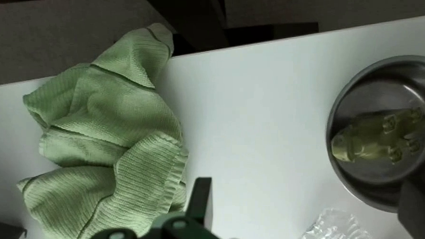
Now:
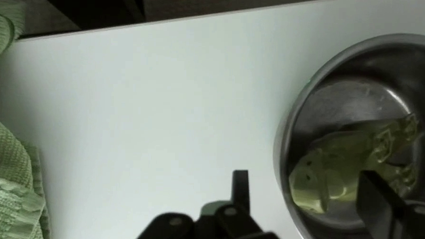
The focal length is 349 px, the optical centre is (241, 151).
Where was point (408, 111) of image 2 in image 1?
[424, 103]
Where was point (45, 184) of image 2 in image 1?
[185, 143]
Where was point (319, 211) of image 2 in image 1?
[347, 159]
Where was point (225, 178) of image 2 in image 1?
[292, 145]
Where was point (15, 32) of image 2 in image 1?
[170, 53]
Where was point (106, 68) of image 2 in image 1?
[221, 74]
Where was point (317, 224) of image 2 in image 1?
[354, 180]
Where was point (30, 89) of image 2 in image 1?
[177, 87]
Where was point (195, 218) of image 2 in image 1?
[272, 171]
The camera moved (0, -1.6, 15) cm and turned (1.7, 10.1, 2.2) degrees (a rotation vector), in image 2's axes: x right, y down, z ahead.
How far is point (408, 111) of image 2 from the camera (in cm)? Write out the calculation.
Match in image 1: (424, 103)
Lens distortion: small
With the camera's turn undone = (424, 103) rotated by (-1.7, -10.1, -2.2) degrees = (349, 111)
Shift in x = 349 - 408 = -59 px
Pixels from centre = 349 - 241 = 108 px
Depth = (focal length * move right - pixels from centre * move ahead) / shift = (349 * 0 - 108 * 15) / (-59) = (0 - 1620) / (-59) = -1620 / (-59) = 27.5 cm
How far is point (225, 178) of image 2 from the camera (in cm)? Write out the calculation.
Match in image 1: (292, 145)
Lens distortion: small
With the camera's turn undone = (292, 145) rotated by (-1.7, -10.1, -2.2) degrees = (230, 155)
Shift in y = 155 - 178 = -23 px
Pixels from centre = 155 - 151 = 4 px
Depth = (focal length * move down - pixels from centre * move ahead) / shift = (349 * (-1.6) - 4 * 15) / (-23) = (-558.4 - 60) / (-23) = -618.4 / (-23) = 26.9 cm
